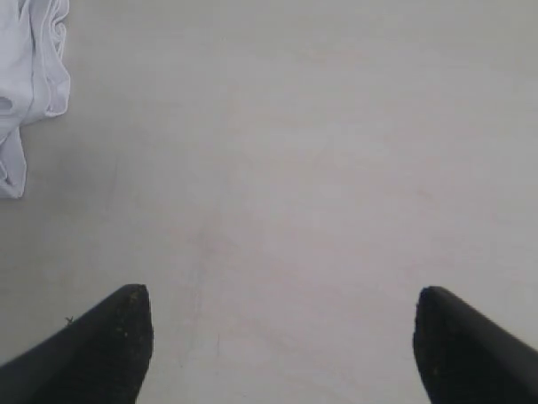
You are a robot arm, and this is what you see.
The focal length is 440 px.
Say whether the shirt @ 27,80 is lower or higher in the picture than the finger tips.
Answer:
In the picture, the shirt @ 27,80 appears higher than the finger tips.
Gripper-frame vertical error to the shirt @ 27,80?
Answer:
Move 0.035 metres up.
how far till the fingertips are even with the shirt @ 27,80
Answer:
I'd say 0.277 metres.
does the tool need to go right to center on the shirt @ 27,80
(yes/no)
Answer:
No
